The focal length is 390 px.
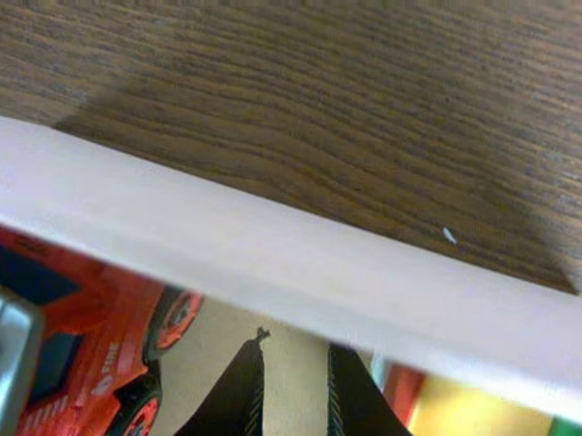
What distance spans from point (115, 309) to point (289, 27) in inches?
4.03

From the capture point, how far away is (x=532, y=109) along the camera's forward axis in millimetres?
123

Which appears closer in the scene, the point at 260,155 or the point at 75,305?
the point at 75,305

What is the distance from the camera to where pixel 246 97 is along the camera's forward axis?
0.436 ft

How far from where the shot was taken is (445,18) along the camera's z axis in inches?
4.91

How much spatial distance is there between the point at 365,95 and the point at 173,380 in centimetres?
11.9

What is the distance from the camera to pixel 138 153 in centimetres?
14.0

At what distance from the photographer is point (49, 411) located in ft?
0.29

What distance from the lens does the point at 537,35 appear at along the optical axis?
0.400 feet

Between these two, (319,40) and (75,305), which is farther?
(319,40)

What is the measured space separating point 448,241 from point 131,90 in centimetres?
12.0

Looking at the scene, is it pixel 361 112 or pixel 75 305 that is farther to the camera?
pixel 361 112

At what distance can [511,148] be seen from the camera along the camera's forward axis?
0.408ft

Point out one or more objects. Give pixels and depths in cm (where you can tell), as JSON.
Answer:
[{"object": "block", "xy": [469, 406], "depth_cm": 12.2}, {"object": "white wall", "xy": [262, 242]}, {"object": "truck", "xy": [58, 316], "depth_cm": 8.3}]

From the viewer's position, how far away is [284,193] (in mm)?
134

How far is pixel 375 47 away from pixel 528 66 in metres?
0.05

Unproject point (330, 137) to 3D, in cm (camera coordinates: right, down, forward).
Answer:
(1.3, -2.7, 13.0)

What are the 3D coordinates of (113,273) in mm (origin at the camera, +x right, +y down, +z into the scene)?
(-45, 14, 98)
